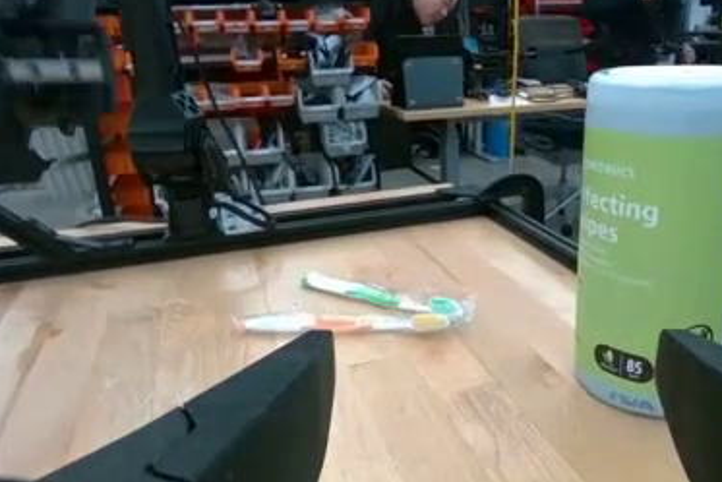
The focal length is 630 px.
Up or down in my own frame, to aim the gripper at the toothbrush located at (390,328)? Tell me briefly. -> The gripper should go down.
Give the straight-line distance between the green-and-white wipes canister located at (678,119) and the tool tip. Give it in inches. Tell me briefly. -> Roughly 10.7 inches.
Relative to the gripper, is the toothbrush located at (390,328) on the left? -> Yes
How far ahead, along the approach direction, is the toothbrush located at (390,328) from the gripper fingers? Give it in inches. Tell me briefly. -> The toothbrush located at (390,328) is 15.2 inches ahead.
